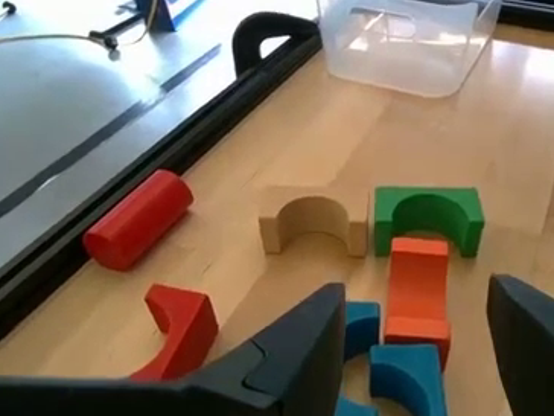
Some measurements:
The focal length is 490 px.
As the crow flies, the spot at pixel (19, 2) to the red-orange block located at (419, 285) is 350.5 cm.
Subtracting the depth of the spot at pixel (329, 340) from that of the red-orange block located at (419, 285) gives 16.6 cm.
Along the camera's viewing axis, the spot at pixel (387, 48) is 39.4 cm out.
Along the camera's viewing axis, the spot at pixel (40, 131) is 211.9 cm out.
Measured from the camera, the spot at pixel (331, 364) is 8.3 cm away.
Of the spot at pixel (201, 332) and the spot at pixel (11, 229), the more distant from the viewpoint is the spot at pixel (11, 229).
The spot at pixel (331, 364) and the spot at pixel (329, 340) are 0.6 cm apart.
The depth of the spot at pixel (19, 2) is 313.4 cm.
